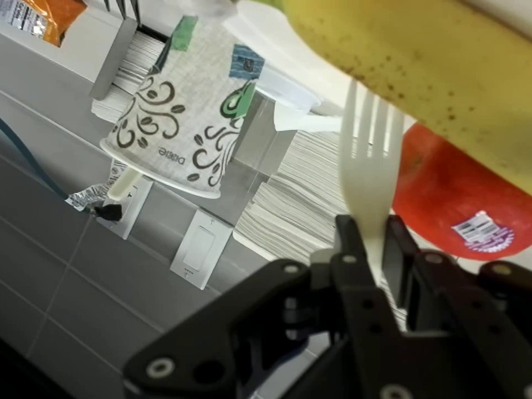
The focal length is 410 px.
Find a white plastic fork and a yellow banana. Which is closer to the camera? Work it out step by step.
White plastic fork: at (366, 168), depth ≈ 16.7 cm
Yellow banana: at (433, 54), depth ≈ 12.9 cm
Comparison: 12.9 < 16.7
Closer to the camera: yellow banana
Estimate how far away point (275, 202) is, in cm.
50.7
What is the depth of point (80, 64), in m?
0.74
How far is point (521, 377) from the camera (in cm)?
7.2
